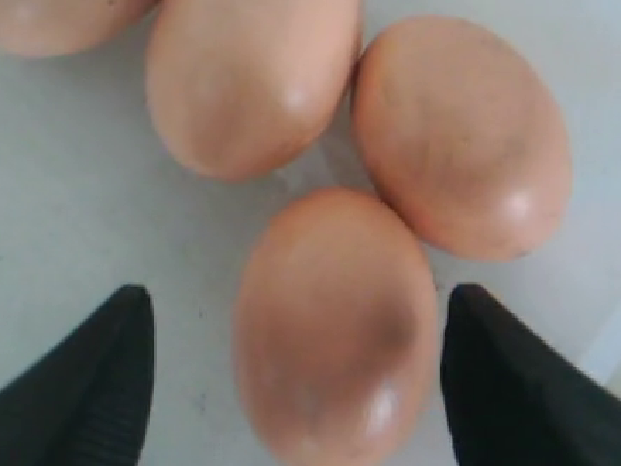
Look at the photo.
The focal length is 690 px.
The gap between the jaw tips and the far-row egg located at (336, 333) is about 0.3 in.
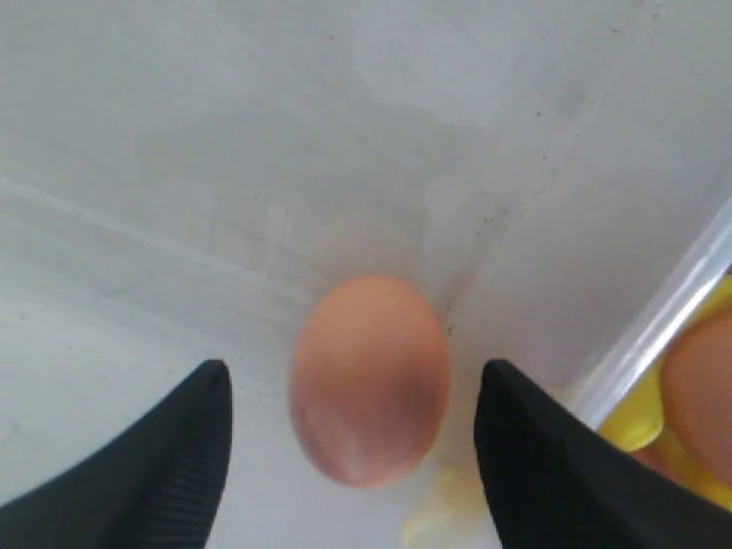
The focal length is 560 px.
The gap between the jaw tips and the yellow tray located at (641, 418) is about 2.5 in.
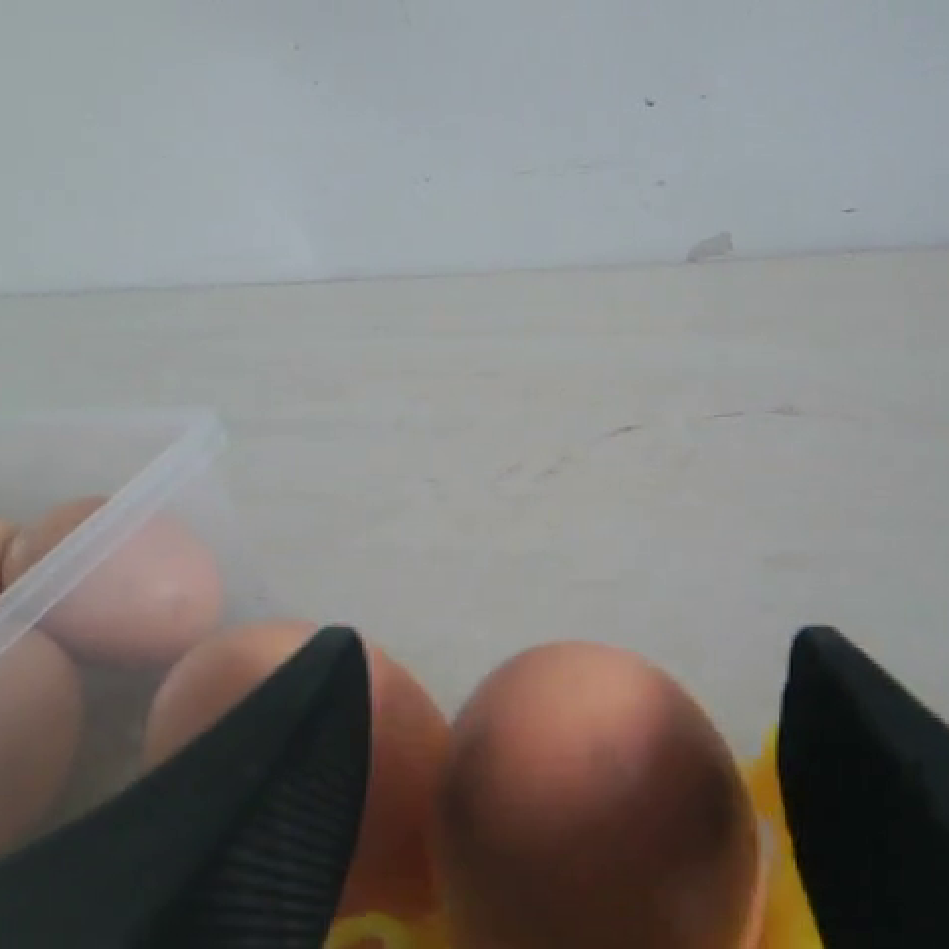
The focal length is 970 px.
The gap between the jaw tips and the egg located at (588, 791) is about 0.6 in.
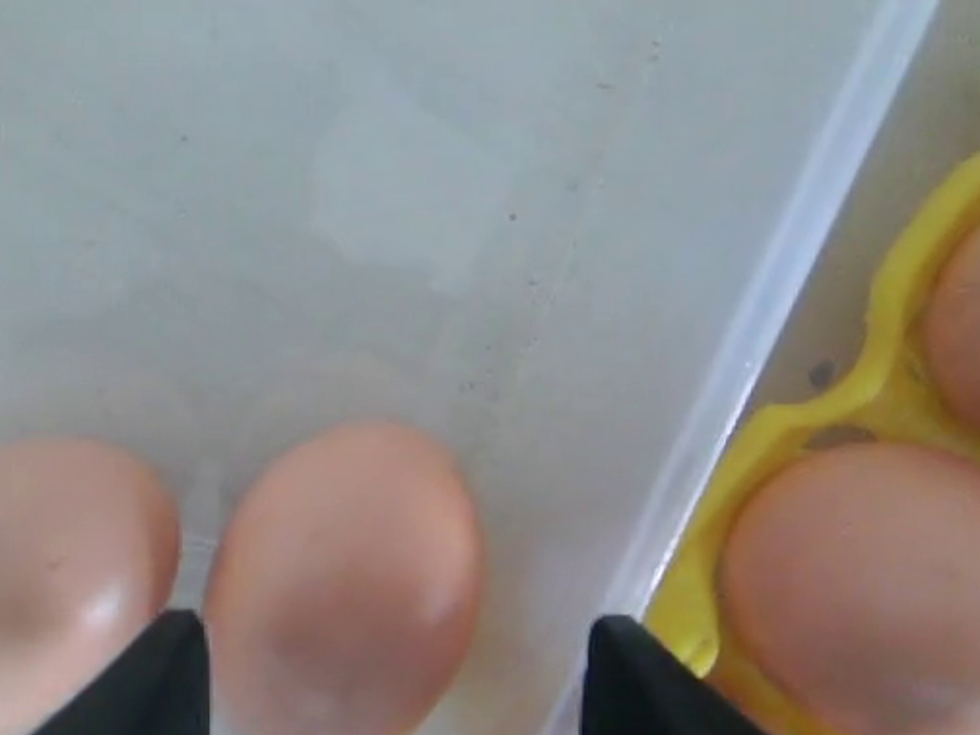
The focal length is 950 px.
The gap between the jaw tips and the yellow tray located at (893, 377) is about 3.3 in.
